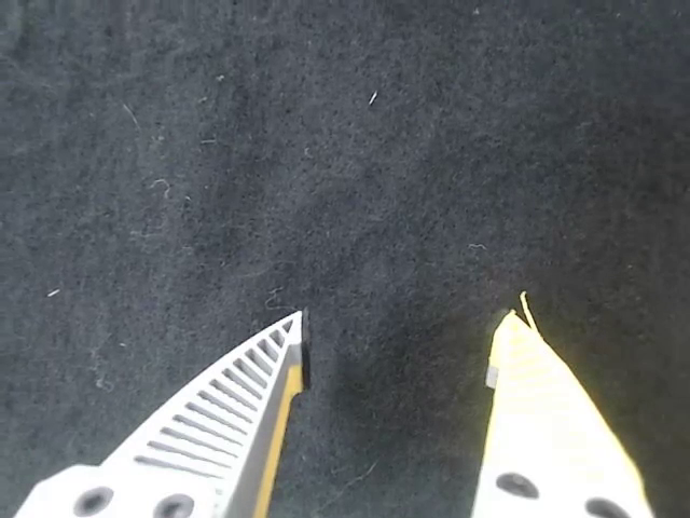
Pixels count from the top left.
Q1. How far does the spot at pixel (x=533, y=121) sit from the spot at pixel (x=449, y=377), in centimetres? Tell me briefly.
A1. approx 7.7 cm

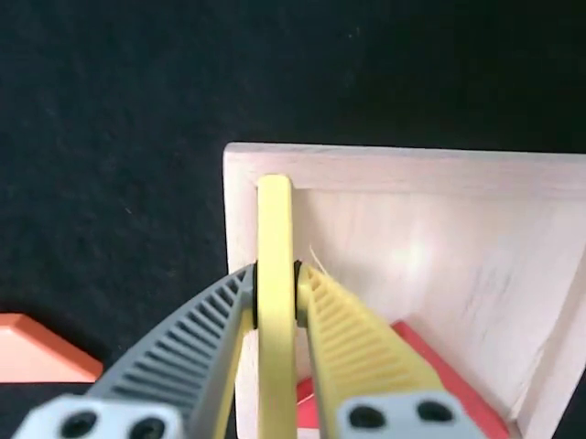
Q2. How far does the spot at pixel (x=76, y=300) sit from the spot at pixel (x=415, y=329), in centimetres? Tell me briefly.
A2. approx 11.5 cm

